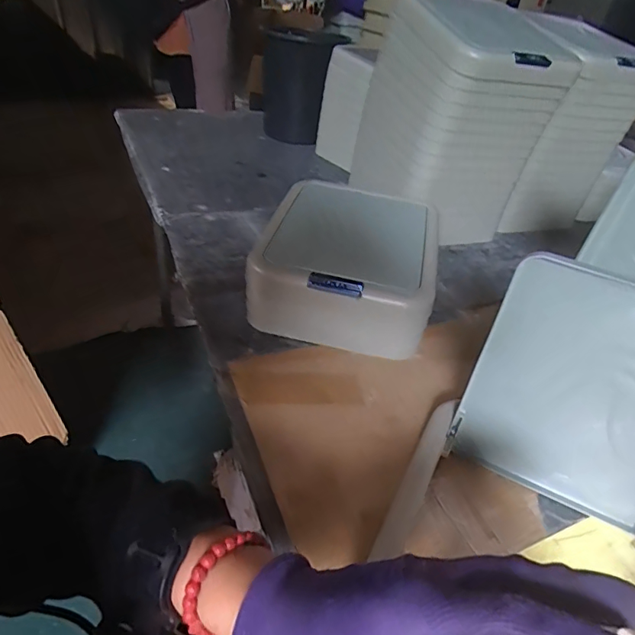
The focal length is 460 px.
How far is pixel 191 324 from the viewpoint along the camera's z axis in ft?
5.495

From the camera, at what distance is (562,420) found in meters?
0.369

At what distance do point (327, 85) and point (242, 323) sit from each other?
0.706 metres

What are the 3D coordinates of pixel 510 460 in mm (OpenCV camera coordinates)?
(175, 129, 412)

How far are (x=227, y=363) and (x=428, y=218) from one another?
33.2cm

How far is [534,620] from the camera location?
0.178m

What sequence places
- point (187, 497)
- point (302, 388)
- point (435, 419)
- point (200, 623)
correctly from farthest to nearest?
point (302, 388) > point (435, 419) > point (187, 497) > point (200, 623)

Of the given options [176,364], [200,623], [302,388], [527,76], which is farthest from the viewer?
[176,364]

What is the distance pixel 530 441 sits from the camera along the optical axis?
1.292ft

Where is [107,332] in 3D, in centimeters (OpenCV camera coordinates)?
(-77.8, 5.5, 168.9)

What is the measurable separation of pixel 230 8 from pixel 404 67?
3.258 feet

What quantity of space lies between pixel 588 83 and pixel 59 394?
4.860ft

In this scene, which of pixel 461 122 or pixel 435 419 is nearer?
pixel 435 419

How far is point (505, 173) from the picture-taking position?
2.440 ft

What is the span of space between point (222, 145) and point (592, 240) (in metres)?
0.873

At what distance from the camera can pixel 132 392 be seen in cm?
138.9

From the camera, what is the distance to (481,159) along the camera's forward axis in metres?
0.700

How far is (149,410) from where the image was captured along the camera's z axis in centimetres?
135.3

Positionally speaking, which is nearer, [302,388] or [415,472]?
[415,472]

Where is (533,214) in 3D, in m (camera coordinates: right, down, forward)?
(0.396, -0.188, 0.838)

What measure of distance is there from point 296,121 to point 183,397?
847 mm

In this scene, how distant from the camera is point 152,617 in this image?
26.0 cm
